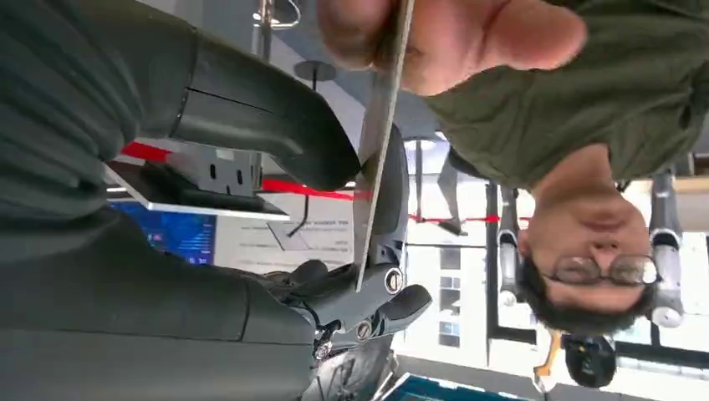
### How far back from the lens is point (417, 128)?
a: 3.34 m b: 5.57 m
a

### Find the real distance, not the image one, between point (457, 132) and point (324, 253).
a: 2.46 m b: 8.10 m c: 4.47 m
c

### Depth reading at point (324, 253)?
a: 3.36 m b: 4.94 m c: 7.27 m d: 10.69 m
b

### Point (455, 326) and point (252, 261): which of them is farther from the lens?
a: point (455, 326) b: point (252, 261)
b

